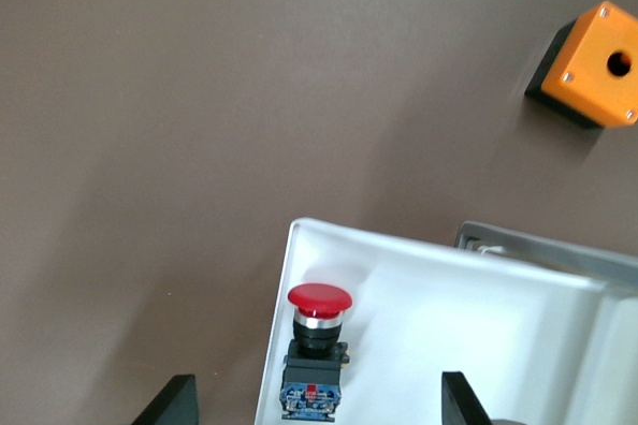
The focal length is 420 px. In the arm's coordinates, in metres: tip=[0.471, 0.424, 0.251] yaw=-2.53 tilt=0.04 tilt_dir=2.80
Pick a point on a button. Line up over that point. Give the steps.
Button: at (316, 350)
Going straight down, the gripper lands at: (323, 314)
Gap right in the picture ≈ -0.005 m
Gap up in the picture ≈ -0.025 m
Picture right, in the arm's axes = (cos(yaw), sin(yaw)) = (cos(-2.53), sin(-2.53)) = (-0.819, -0.574)
Picture up, in the arm's axes = (-sin(yaw), cos(yaw)) = (0.574, -0.819)
Move = gap right × picture right + gap up × picture up = -0.005 × (-0.819, -0.574) + (-0.025) × (0.574, -0.819) = (-0.010, 0.023) m
Goal = tip + move = (0.471, 0.424) + (-0.010, 0.023) = (0.461, 0.447) m
Length of the move = √((-0.010)² + 0.023²) = 0.025 m
Lined up already (within 0.02 m)? 0.025 ≥ 0.02, so no
